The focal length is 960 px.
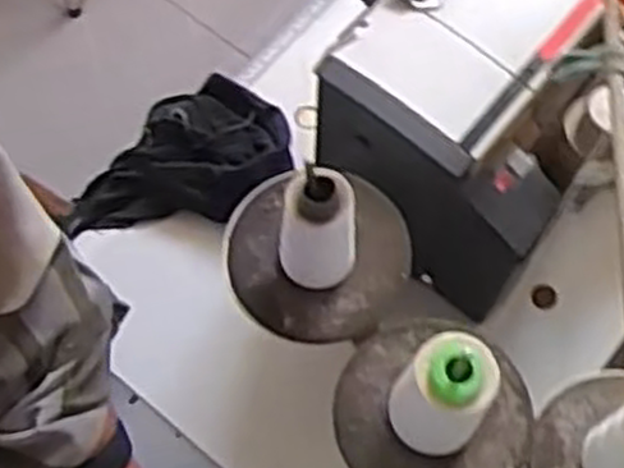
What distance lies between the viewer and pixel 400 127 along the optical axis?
69.8cm

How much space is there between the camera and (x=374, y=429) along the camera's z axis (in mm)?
624

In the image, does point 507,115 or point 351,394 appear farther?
point 507,115

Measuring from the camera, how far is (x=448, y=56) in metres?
0.714

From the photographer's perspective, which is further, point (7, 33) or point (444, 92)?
point (7, 33)

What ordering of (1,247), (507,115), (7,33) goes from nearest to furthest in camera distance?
(1,247) → (507,115) → (7,33)

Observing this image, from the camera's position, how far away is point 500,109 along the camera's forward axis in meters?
0.697

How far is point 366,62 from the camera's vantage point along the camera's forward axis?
713 mm

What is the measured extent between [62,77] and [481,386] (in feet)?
5.505

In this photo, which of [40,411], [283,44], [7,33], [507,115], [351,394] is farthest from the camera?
[7,33]

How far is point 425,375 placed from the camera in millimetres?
538

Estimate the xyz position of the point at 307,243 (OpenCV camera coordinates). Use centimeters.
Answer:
(-0.3, 0.7, 65.7)

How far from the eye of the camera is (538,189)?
0.722 meters

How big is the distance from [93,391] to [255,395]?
360 mm

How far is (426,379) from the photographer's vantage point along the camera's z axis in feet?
1.761

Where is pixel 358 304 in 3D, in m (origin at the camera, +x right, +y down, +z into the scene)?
(0.032, 0.048, 0.656)

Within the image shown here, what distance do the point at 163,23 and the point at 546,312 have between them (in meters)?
1.377

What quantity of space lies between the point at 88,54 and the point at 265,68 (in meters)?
1.141

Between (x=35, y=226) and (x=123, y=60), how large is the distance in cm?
165.1

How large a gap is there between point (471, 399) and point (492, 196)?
0.738 feet

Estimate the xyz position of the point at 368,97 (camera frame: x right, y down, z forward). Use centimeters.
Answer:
(4.2, -10.0, 70.6)

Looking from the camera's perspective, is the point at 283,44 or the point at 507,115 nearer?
the point at 507,115

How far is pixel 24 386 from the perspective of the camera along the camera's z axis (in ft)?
1.665
